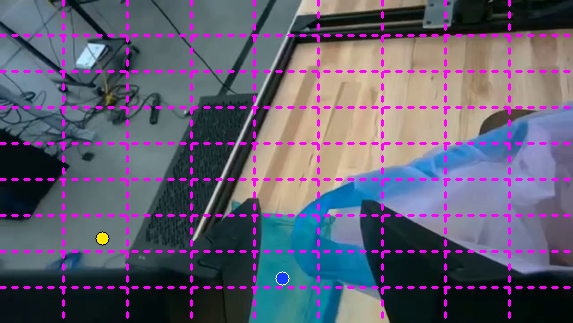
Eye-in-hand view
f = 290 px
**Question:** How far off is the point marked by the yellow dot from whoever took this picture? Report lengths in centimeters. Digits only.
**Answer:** 167.6

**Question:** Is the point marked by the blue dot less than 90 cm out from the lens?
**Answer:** Yes.

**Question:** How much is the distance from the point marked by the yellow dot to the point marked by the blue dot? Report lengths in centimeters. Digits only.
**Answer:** 168.5

